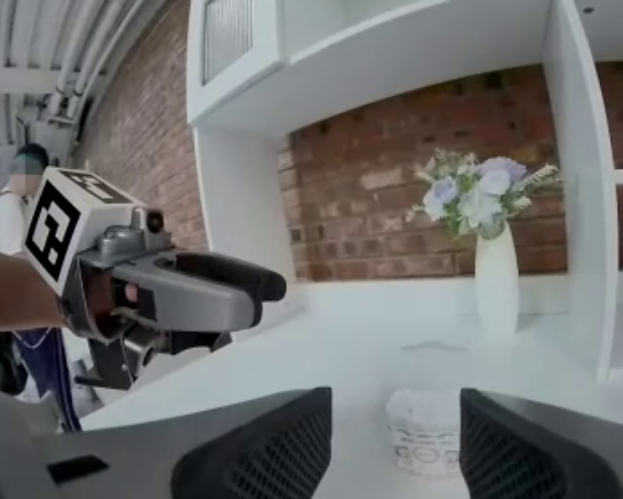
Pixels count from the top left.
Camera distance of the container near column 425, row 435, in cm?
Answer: 17.9 centimetres.
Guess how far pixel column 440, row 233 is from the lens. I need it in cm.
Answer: 59.6 centimetres.
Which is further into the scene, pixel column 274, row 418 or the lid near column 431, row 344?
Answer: The lid near column 431, row 344.
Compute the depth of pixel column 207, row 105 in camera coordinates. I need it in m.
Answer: 0.545 metres.
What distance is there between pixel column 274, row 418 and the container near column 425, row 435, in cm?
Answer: 18.1 centimetres.
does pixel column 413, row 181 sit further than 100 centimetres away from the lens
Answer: No.
